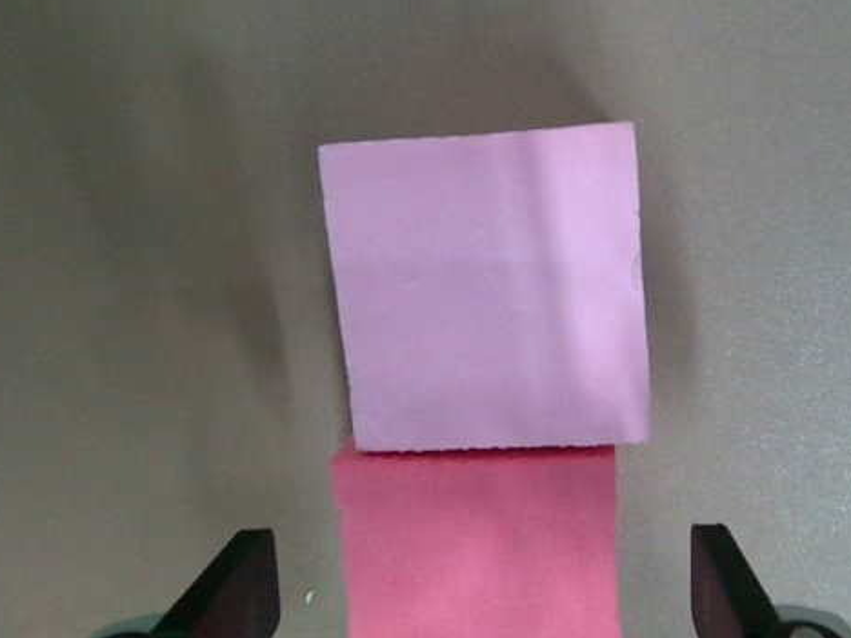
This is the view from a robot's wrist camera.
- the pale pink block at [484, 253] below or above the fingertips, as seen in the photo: above
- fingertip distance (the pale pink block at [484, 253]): 7 centimetres
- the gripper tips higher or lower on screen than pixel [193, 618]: higher
